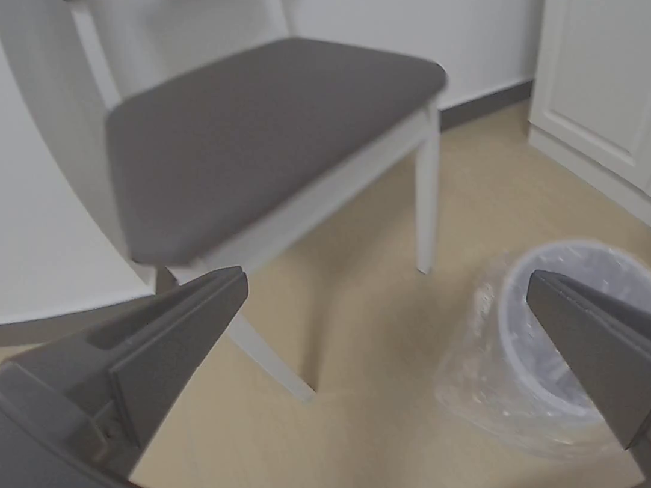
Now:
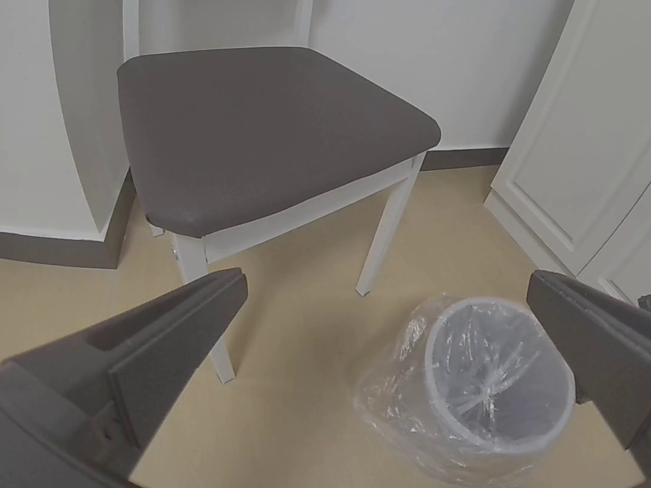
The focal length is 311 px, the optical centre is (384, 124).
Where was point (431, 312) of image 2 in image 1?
[496, 275]
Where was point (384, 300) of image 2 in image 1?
[450, 271]
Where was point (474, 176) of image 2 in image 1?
[510, 117]
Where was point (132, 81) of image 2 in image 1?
[115, 129]
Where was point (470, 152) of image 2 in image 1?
[499, 93]
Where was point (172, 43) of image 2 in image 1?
[155, 76]
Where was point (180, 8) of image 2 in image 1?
[153, 45]
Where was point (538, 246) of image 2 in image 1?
[596, 170]
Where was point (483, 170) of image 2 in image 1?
[517, 108]
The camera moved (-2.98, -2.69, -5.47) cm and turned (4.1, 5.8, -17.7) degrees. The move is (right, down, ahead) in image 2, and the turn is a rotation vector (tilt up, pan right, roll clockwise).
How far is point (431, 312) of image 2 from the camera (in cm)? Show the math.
Match in image 1: (496, 275)
Lens distortion: too large to triangulate
Estimated depth ≈ 40.6 cm
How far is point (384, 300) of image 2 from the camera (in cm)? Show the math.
Match in image 1: (450, 271)
Lens distortion: too large to triangulate
Estimated depth ≈ 64.8 cm
